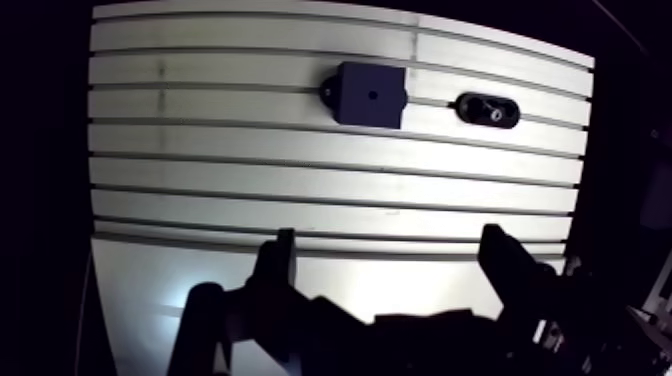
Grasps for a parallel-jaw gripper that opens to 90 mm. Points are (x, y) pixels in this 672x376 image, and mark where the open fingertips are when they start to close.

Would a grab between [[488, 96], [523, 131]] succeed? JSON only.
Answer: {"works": false, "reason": "slips"}

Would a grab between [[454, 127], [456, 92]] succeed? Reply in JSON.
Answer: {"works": false, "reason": "slips"}

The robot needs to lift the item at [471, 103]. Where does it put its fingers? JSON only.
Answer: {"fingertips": [[492, 130], [494, 95]]}

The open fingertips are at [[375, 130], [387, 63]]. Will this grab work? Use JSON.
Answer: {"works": true}

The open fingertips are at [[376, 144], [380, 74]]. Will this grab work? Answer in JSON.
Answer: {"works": false, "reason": "finger_hits_object"}

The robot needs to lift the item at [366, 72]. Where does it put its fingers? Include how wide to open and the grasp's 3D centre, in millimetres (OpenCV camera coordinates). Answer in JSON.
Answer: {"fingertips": [[367, 129], [373, 61]], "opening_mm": 86, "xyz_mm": [61, -119, 464]}

